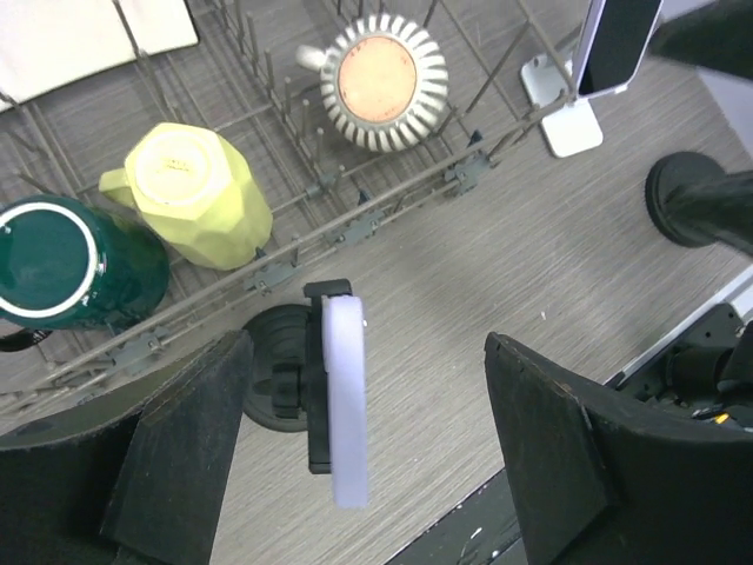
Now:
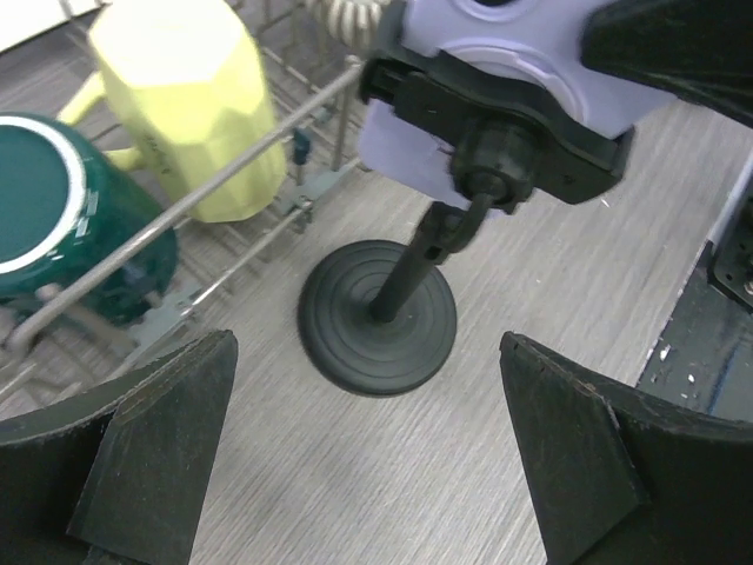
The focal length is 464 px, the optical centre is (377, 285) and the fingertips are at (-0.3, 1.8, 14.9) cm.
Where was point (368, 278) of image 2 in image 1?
[287, 341]
